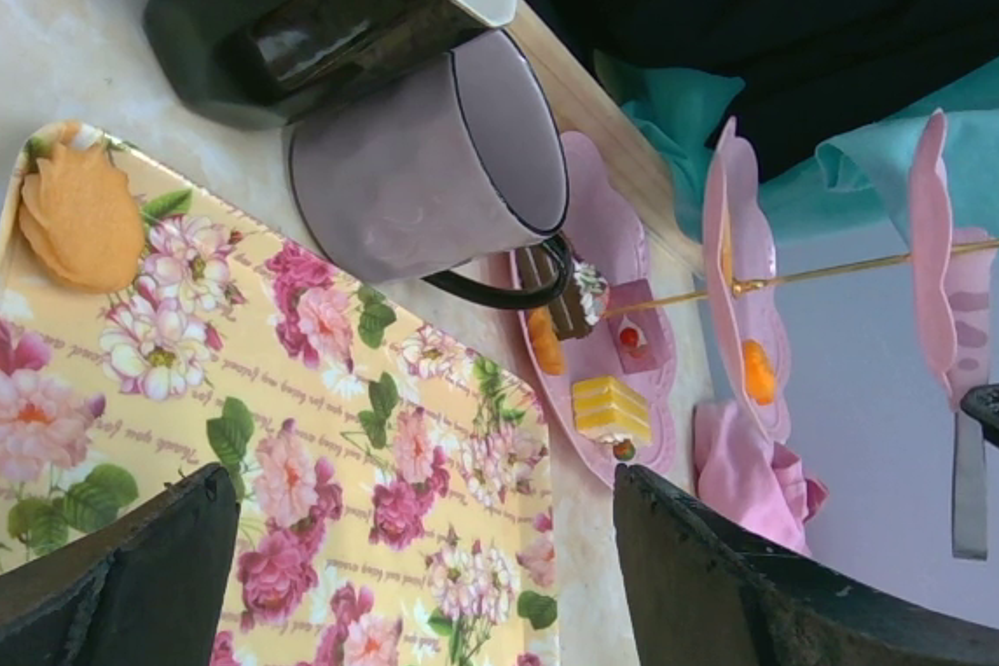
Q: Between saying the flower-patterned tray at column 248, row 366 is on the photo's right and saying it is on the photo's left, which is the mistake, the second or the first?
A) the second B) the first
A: B)
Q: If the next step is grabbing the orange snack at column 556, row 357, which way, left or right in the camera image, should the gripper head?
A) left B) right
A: B)
